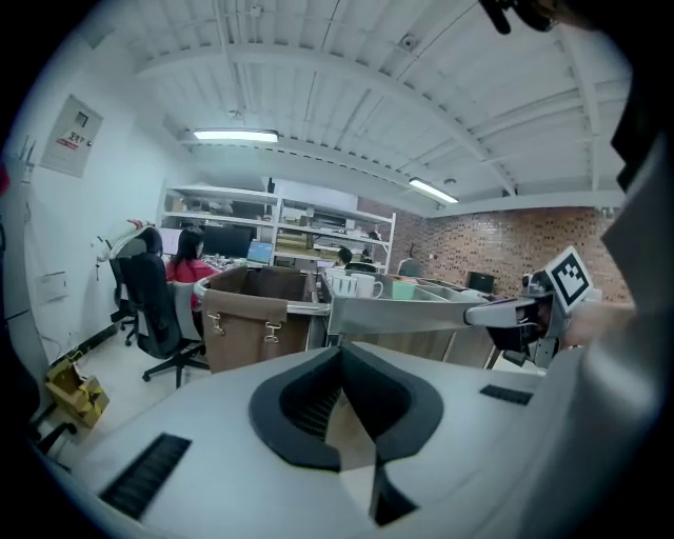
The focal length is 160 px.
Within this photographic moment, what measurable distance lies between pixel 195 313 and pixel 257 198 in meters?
2.00

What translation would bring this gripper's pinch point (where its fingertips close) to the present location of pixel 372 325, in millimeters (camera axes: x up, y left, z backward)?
(-82, -67, -233)

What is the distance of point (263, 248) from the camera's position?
63.63 inches

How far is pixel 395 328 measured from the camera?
1.154 feet

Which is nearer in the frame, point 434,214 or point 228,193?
point 228,193

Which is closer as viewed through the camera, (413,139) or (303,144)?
(413,139)

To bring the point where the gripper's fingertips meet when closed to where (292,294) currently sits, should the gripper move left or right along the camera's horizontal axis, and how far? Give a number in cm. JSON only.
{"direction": "left", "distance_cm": 21.3}

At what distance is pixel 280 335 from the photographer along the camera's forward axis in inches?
13.86

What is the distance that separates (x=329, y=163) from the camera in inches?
106.93

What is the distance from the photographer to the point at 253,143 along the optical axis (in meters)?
2.09

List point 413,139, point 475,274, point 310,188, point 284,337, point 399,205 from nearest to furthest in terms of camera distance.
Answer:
point 284,337 < point 413,139 < point 475,274 < point 399,205 < point 310,188

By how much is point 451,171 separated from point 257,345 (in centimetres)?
339.4

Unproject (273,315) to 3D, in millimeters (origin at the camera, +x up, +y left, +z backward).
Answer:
(-110, 148, -332)

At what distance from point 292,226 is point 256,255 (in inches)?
29.59

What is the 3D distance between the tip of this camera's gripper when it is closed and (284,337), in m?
0.31

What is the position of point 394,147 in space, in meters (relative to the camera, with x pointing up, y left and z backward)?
(1.810, -0.837, -2.010)

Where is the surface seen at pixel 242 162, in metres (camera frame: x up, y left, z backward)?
(1.912, 1.773, -2.335)

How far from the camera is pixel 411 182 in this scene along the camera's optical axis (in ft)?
7.25

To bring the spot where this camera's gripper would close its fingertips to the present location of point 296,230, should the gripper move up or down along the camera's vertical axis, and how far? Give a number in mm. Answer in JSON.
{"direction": "up", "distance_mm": 586}

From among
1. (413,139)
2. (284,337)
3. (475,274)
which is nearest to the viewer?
(284,337)

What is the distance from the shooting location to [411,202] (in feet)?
11.33

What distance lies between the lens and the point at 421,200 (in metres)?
3.49

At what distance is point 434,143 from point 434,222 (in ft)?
8.04

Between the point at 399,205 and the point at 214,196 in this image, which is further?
the point at 399,205

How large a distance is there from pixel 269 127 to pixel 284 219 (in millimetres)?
1425

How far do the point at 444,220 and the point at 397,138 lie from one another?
2544 millimetres

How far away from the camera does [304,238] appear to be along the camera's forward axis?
2.25m
